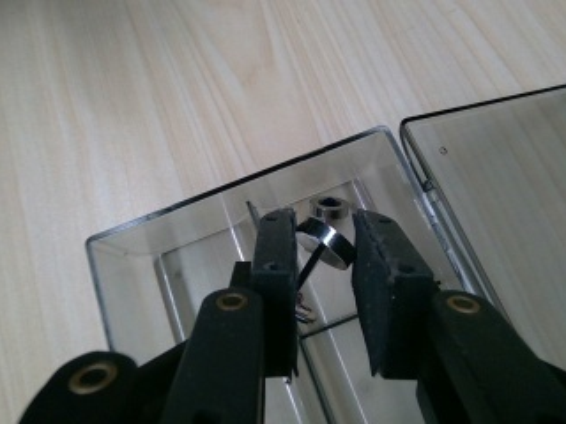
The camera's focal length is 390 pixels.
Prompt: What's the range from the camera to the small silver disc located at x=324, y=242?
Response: Its depth is about 98mm.

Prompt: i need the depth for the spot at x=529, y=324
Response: Maybe 166mm.

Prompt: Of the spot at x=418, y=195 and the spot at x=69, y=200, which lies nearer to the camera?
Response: Going with the spot at x=418, y=195.

